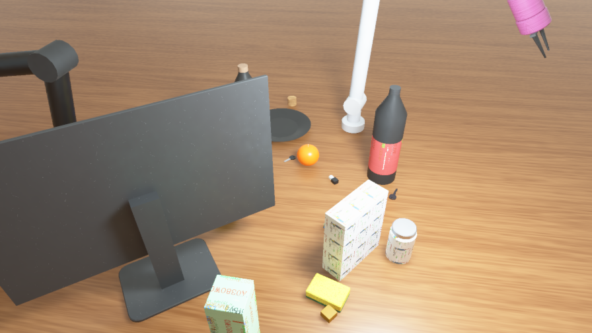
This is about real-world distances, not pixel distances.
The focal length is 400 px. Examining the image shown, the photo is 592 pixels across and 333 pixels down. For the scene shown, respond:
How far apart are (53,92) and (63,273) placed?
0.436m

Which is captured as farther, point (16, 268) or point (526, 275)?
point (526, 275)

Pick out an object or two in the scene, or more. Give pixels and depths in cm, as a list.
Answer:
- block (328, 313): 88.3 cm
- monitor (135, 195): 79.2 cm
- jar (401, 241): 94.5 cm
- box (353, 228): 88.1 cm

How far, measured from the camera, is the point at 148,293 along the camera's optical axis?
93.4cm

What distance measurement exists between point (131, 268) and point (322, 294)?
47.5cm

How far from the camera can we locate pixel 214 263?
0.997 metres

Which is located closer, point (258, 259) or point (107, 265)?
point (107, 265)

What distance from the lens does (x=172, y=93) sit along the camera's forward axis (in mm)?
1697

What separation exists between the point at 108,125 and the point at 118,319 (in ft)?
1.531

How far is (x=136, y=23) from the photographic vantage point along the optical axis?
2.361 meters

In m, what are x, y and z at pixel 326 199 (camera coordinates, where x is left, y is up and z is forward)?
(-0.089, -0.097, 1.188)

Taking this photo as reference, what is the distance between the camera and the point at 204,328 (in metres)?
0.875

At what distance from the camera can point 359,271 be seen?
3.242 feet

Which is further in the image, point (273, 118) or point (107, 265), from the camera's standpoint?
point (273, 118)

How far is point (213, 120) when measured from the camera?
0.784 m

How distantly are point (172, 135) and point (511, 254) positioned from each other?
34.44 inches

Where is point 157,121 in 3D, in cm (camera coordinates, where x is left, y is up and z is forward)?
(25.1, 8.2, 72.7)

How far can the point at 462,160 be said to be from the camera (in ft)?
4.352
